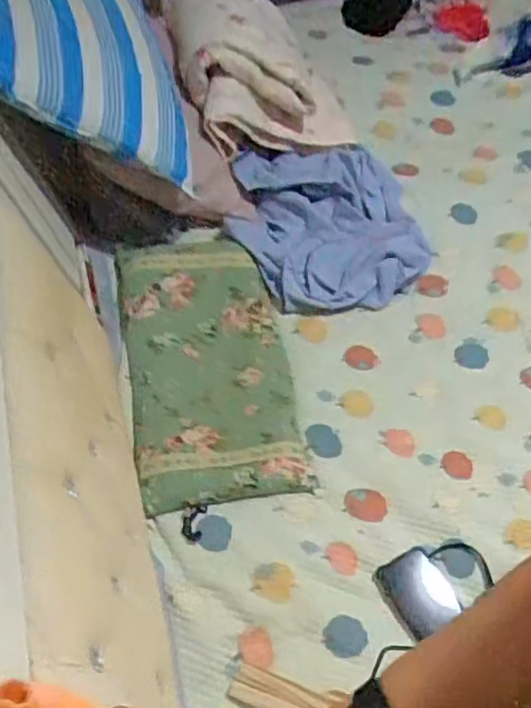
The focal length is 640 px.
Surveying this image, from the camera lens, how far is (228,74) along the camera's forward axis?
123.8 centimetres

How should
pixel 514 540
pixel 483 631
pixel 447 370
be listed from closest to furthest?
1. pixel 483 631
2. pixel 514 540
3. pixel 447 370

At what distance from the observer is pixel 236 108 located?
125.0 centimetres

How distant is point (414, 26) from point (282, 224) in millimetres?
891

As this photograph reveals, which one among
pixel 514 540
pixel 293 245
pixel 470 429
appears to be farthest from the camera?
pixel 293 245

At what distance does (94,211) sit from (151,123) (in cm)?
18.3

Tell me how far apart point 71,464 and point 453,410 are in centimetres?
62.2

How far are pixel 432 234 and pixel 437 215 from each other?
0.242 ft

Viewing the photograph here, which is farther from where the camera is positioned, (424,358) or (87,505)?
(424,358)

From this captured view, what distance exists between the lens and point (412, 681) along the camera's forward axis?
1.237ft

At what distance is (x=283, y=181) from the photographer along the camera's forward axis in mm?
1290

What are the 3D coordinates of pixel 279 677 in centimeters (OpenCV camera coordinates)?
(1.6, 41.1, 76.6)

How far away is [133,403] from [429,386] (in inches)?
19.15

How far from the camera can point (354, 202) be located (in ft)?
4.173

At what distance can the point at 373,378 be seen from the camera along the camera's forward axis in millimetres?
1098

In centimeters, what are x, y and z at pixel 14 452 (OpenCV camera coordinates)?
(-23.1, 9.3, 60.3)

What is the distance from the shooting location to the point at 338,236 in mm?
1226

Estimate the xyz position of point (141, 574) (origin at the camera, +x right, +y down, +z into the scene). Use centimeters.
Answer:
(-14.0, 24.9, 70.5)

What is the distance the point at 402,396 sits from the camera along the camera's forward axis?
107.2 centimetres

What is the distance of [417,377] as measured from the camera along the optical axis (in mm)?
1094

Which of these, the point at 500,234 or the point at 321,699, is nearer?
the point at 321,699

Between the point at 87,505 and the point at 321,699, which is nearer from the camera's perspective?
the point at 87,505

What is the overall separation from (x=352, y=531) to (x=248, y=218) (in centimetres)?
63.2
